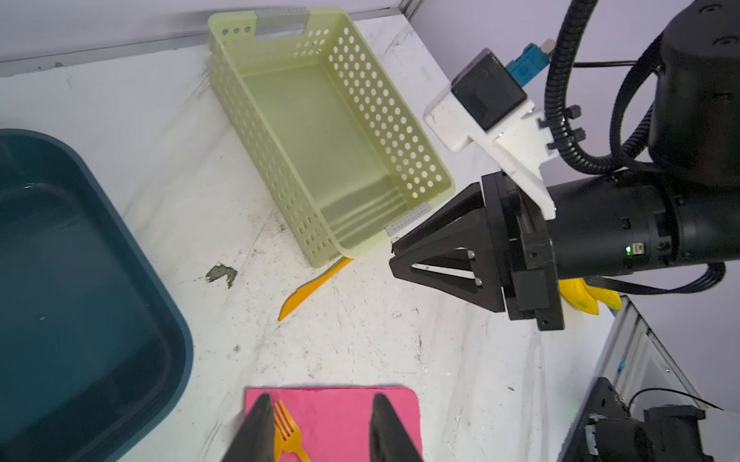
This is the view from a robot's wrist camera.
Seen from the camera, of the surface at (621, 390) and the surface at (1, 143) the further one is the surface at (621, 390).
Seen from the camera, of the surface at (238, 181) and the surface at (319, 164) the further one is the surface at (319, 164).
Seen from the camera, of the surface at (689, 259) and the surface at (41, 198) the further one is the surface at (41, 198).
